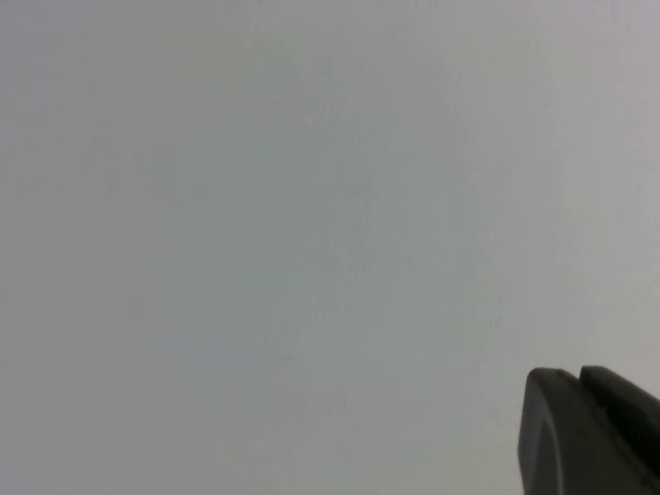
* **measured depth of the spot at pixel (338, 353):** 16.2 inches
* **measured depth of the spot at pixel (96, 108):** 15.7 inches
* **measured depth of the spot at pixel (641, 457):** 3.3 inches
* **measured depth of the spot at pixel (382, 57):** 15.2 inches
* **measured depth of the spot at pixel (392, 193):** 15.6 inches
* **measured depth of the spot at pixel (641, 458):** 3.3 inches
